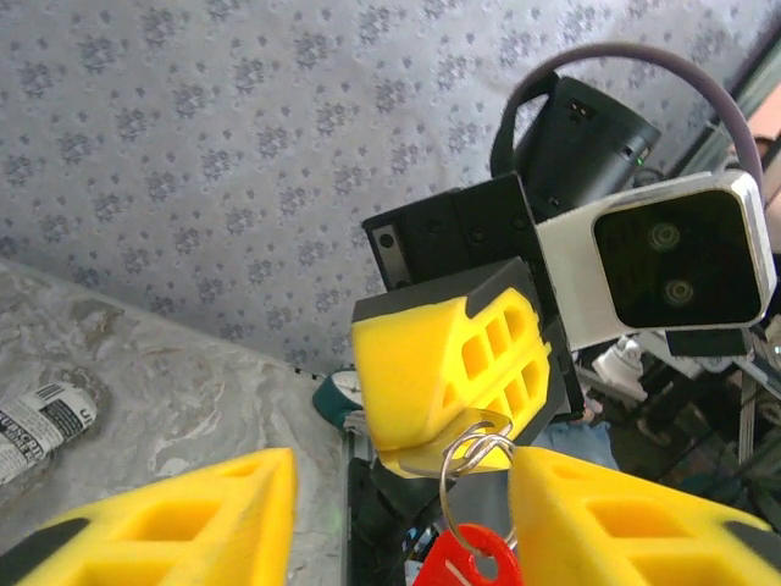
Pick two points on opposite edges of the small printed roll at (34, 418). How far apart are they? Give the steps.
Real span ≈ 6.1 cm
Edges: (21, 397), (54, 450)
Apparent span = sqrt((54 - 21)^2 + (450 - 397)^2) = 62 px
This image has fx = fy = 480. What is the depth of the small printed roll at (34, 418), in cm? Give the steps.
Depth = focal length * real span / apparent span = 480 * 6.1 / 62 = 47.2 cm
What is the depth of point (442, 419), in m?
0.11
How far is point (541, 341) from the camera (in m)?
0.15
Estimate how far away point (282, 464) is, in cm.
8.3
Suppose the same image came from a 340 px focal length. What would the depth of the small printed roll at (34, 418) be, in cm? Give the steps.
Depth = focal length * real span / apparent span = 340 * 6.1 / 62 = 33.5 cm
